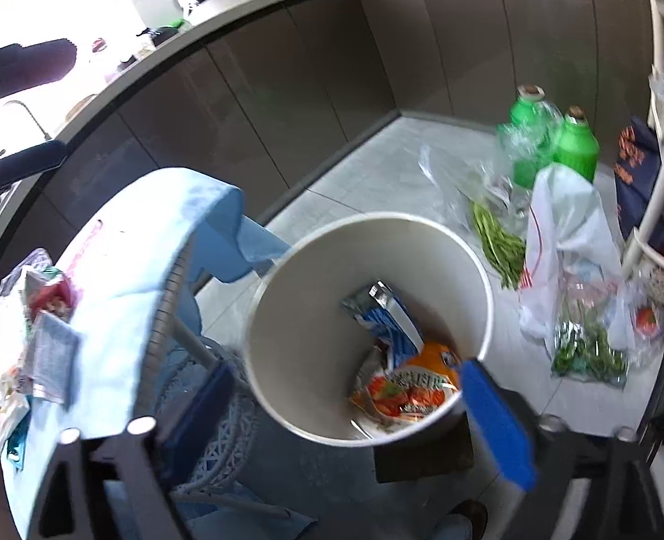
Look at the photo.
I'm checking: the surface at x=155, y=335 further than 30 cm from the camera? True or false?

False.

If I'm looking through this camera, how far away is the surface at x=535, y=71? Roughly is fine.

The depth is 65 cm.

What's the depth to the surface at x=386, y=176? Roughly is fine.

109 cm from the camera.

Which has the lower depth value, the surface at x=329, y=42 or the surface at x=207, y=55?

The surface at x=207, y=55 is closest.

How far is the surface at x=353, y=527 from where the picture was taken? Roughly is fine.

Roughly 48 cm from the viewpoint.

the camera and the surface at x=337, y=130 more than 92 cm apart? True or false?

True.

